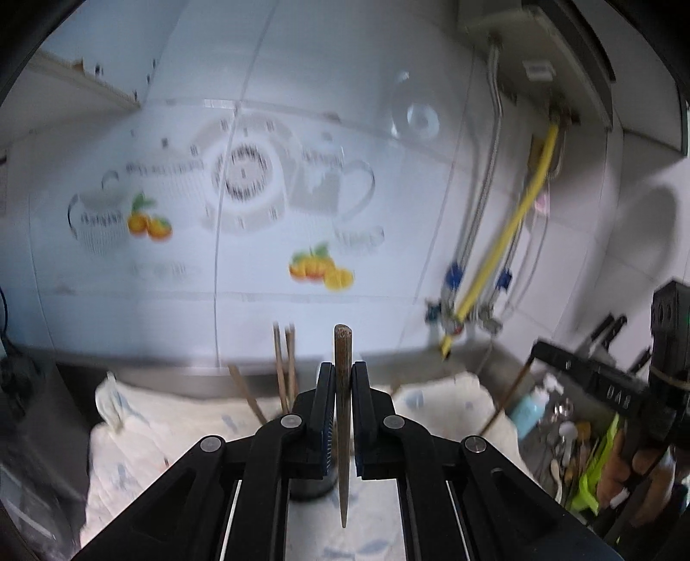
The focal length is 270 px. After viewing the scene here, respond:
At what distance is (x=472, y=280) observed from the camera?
0.506 m

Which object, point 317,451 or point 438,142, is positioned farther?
point 438,142

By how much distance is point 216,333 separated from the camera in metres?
0.355

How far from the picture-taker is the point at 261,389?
0.396 meters

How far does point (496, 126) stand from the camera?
0.301 m

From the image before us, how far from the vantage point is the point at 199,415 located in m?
0.358

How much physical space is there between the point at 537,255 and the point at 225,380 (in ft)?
2.289

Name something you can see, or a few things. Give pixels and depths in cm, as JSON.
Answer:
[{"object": "chopstick", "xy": [343, 414], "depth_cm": 12.3}, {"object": "cloth", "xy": [142, 427], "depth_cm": 30.4}]

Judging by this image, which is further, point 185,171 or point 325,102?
point 325,102

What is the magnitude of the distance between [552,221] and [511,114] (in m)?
0.260

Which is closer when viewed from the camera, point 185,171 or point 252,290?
point 185,171

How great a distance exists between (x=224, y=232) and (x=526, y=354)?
69.1 centimetres

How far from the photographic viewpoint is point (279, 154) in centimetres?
27.8

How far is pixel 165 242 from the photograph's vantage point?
0.887ft

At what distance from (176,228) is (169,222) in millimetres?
12

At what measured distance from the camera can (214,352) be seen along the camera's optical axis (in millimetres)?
368

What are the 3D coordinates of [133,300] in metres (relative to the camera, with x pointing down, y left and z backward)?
(0.002, 0.293, -0.281)

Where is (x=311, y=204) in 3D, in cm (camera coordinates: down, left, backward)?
(-12.2, 4.4, -32.4)
